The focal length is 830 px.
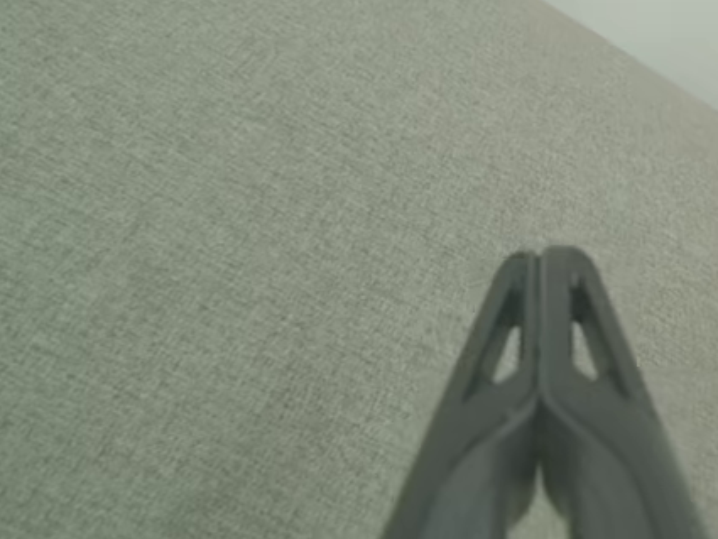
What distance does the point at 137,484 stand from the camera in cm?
17.9

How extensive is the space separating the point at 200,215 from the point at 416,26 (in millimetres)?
147

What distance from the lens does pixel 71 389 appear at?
7.31 inches

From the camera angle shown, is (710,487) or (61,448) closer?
(61,448)

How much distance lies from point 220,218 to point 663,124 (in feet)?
0.762

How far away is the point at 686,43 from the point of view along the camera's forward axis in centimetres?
56.5

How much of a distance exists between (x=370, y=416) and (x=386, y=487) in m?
0.018

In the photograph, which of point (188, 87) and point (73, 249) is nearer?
point (73, 249)

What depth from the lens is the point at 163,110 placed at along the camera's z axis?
24.1 centimetres

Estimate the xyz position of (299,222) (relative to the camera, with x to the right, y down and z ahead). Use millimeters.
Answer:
(-15, -13, 232)

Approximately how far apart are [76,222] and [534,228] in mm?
134

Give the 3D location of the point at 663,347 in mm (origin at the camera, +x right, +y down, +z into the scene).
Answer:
(96, 26, 252)

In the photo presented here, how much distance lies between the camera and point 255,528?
0.181 m

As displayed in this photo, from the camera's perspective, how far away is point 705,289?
28.1cm

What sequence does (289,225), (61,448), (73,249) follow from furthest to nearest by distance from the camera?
(289,225) > (73,249) > (61,448)

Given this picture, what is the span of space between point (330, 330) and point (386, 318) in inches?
0.62

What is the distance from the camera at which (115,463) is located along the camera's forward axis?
0.589 ft

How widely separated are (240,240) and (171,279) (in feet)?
0.072

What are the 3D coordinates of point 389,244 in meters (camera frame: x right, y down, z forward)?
(0.009, -0.007, 0.238)

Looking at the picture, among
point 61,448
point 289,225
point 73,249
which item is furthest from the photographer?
point 289,225

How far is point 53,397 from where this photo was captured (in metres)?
0.183

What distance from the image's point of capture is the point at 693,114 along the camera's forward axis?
400mm
